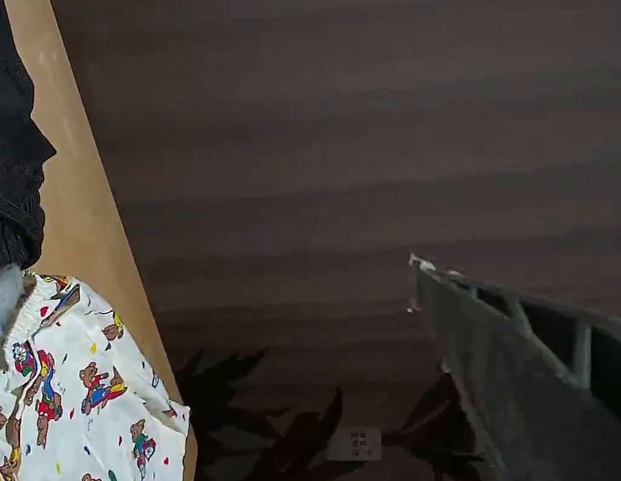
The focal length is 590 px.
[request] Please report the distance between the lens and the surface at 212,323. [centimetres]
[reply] 158 centimetres
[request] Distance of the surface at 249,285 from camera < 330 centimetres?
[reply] yes
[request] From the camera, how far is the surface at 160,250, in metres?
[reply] 1.39 metres
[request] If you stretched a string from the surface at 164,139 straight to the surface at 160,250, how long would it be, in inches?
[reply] 13 inches
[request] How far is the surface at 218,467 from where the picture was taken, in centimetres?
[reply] 148 centimetres
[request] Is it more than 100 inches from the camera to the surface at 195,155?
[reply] no
